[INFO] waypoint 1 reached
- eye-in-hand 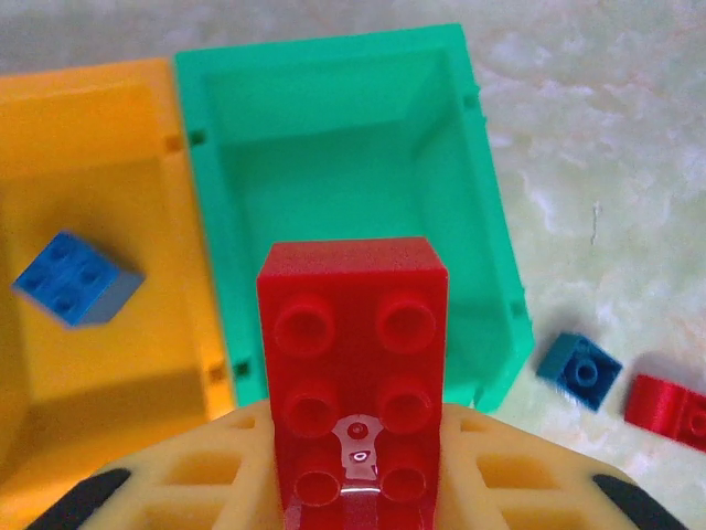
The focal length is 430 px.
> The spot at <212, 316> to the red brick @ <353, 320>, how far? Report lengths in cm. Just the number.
10.7
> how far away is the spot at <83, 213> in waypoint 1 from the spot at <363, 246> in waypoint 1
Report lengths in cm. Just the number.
20.8
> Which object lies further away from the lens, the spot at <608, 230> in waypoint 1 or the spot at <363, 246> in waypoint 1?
spot at <608, 230> in waypoint 1
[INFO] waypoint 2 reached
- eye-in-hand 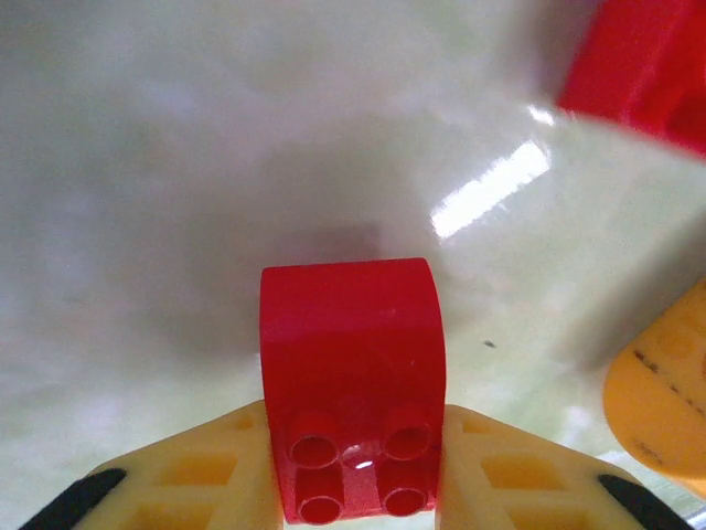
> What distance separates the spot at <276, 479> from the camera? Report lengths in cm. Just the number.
7.5
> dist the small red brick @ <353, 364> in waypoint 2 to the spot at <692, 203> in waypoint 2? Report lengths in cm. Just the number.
8.9
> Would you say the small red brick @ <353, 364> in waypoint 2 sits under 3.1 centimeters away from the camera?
No
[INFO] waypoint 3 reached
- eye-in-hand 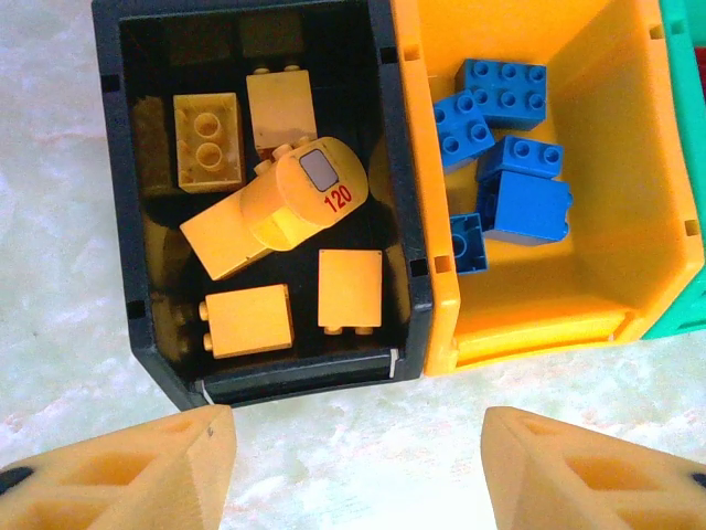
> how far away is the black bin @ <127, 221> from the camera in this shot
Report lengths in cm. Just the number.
16.7
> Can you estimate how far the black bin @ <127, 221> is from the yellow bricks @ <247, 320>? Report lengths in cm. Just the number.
7.3
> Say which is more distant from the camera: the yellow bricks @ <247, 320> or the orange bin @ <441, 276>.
yellow bricks
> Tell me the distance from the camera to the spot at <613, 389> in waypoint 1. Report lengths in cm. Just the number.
26.6
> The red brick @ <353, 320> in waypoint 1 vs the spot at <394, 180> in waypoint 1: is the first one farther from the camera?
No
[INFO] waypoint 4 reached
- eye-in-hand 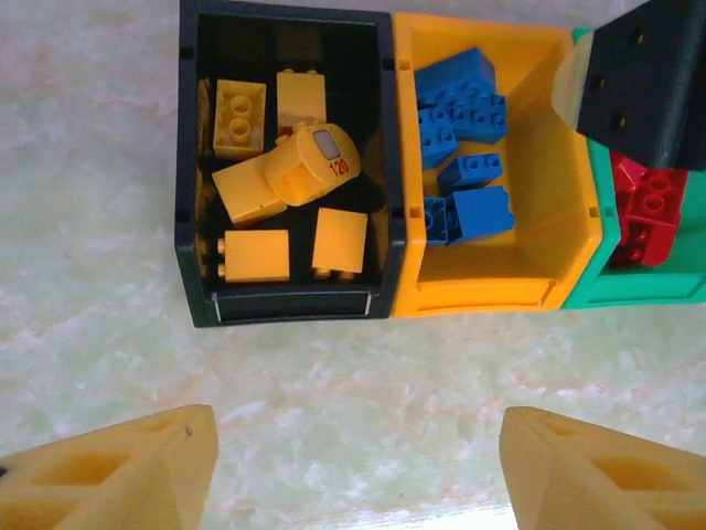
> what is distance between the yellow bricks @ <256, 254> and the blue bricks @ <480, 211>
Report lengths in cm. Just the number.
15.2
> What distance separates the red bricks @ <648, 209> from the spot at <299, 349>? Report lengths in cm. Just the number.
26.3
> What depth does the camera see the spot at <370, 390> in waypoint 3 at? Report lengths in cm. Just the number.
25.1
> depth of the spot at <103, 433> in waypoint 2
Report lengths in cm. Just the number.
10.9
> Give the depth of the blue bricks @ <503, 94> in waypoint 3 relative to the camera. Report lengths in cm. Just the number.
23.8
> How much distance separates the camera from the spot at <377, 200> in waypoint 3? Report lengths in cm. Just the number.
21.2
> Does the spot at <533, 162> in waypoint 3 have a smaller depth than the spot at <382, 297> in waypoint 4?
Yes
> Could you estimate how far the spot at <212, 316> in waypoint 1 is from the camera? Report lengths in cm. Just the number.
16.2
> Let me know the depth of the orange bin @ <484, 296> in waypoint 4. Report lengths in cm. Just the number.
28.2
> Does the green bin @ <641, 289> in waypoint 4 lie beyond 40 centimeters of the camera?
No
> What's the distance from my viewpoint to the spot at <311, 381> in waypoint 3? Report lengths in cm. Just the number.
21.4
